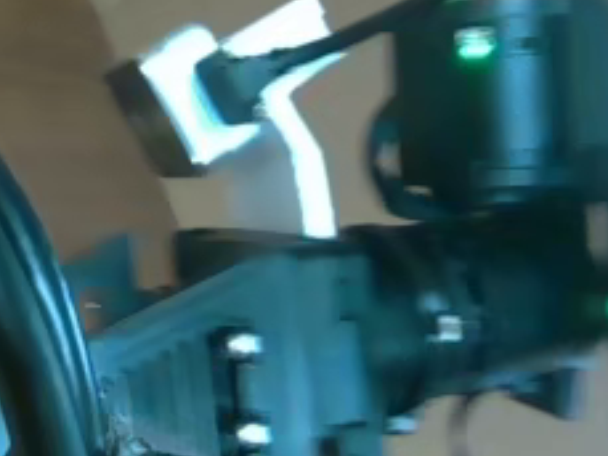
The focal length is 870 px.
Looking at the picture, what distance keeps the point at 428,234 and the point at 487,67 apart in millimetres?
53

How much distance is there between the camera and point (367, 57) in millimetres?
888

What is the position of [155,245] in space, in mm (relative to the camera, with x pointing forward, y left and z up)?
(889, 154, -18)

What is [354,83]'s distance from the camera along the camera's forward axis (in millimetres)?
892

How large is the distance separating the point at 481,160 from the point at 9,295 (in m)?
0.221

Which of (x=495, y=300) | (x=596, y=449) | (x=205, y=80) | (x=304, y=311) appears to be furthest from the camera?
(x=596, y=449)

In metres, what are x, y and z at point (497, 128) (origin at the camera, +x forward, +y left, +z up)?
(0.275, -0.055, 0.030)

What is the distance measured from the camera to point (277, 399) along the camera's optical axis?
7.99 inches

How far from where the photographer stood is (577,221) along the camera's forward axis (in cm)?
27.9

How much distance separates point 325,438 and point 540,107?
12.3 centimetres

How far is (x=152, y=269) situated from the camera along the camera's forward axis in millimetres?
865

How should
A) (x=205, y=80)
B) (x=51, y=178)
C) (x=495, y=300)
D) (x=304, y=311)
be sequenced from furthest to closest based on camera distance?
(x=51, y=178), (x=495, y=300), (x=205, y=80), (x=304, y=311)

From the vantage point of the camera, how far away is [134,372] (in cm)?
19.8

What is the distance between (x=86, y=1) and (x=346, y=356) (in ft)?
2.676

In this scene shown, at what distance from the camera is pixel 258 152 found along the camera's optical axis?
25.7 cm

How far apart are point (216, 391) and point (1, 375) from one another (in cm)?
13.3

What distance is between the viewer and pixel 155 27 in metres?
0.948

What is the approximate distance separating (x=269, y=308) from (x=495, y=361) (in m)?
0.094

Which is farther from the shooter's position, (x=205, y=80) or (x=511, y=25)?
(x=511, y=25)

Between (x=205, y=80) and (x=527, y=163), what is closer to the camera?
(x=205, y=80)

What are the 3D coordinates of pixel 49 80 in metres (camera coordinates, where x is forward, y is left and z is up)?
(0.801, 0.244, 0.142)

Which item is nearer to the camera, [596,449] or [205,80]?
[205,80]

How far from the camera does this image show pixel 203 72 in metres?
0.243
